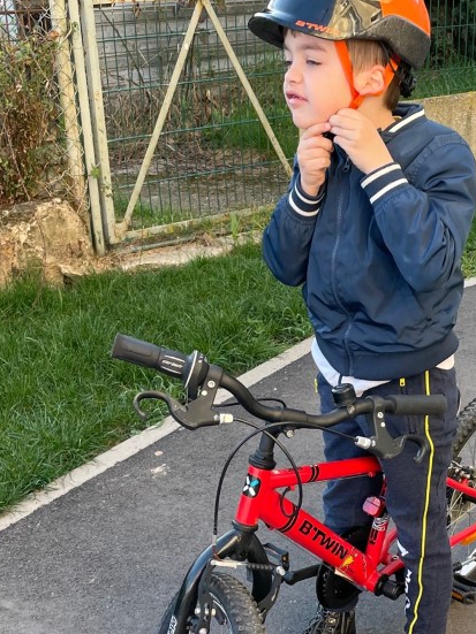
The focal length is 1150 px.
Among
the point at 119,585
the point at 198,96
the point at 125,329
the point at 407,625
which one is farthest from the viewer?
the point at 198,96

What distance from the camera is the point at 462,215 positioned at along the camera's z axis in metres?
2.54

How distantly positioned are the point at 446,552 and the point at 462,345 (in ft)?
9.61

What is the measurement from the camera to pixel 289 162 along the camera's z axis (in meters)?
7.52

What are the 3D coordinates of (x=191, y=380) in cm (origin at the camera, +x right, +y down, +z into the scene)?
(-9, 12, 219)

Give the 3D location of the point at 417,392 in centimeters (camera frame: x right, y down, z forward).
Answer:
(44, 18, 277)

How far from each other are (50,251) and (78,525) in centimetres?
248

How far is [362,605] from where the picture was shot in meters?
3.67

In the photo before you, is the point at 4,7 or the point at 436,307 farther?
the point at 4,7

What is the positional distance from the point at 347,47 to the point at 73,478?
8.40 ft

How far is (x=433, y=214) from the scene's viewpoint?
2465mm

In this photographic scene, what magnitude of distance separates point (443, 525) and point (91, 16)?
431cm

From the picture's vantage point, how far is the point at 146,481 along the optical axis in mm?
4513

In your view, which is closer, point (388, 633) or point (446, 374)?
point (446, 374)

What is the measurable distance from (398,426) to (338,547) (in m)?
0.38

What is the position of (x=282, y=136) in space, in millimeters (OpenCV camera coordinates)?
(304, -1191, 7744)

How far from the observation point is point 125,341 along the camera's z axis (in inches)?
86.3

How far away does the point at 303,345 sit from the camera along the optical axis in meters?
5.79

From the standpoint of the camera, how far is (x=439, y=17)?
8.13 metres

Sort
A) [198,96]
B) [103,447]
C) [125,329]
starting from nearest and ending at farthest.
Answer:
[103,447] < [125,329] < [198,96]

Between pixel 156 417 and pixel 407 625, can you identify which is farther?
pixel 156 417

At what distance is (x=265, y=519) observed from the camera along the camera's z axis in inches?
102

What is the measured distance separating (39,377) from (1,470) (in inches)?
32.2
